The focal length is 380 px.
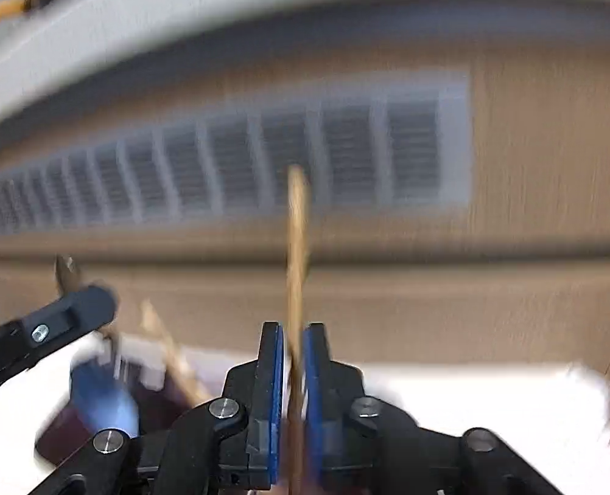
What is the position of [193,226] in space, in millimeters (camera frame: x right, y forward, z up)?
(-83, 272, 16)

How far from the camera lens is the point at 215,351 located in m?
0.35

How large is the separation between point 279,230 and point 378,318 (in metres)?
0.10

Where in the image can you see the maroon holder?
[74, 439]

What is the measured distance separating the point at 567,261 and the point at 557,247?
19mm

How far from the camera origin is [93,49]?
0.620ft

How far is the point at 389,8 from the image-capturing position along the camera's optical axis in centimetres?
16.6

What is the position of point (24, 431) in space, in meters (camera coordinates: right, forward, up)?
(-0.281, 0.266, -0.190)

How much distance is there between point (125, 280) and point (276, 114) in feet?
0.75

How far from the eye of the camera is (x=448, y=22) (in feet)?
0.53

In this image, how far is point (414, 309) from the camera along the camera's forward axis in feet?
0.86

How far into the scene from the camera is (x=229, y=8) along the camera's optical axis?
164 mm

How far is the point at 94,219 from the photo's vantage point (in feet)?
0.98

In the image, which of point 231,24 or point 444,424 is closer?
point 231,24

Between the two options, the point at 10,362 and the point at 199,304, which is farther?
the point at 199,304

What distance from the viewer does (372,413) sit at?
7.9cm

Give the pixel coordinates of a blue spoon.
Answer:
(105, 403)

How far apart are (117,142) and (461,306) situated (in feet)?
0.93

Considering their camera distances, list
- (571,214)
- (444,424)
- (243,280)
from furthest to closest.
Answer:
(243,280)
(444,424)
(571,214)
